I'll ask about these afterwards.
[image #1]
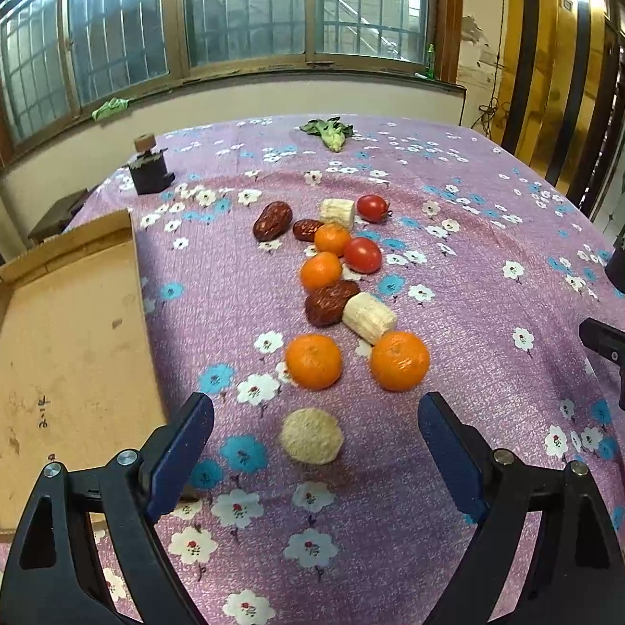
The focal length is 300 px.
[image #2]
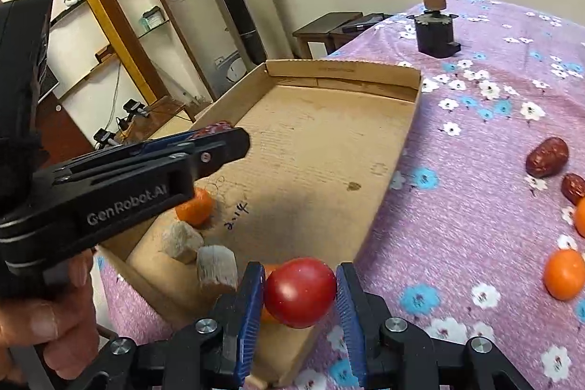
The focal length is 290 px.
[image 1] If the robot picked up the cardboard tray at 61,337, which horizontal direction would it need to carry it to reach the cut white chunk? right
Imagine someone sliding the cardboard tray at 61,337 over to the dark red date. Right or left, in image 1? right
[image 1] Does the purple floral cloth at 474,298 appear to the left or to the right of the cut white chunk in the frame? right
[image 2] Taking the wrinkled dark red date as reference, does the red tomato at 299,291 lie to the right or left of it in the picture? left
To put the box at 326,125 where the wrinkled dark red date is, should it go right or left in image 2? right
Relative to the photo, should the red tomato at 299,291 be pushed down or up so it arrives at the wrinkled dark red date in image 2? up
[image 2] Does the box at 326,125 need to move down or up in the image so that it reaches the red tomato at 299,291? down
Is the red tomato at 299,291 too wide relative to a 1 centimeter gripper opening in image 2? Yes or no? yes
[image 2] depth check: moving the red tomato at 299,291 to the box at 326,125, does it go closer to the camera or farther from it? farther
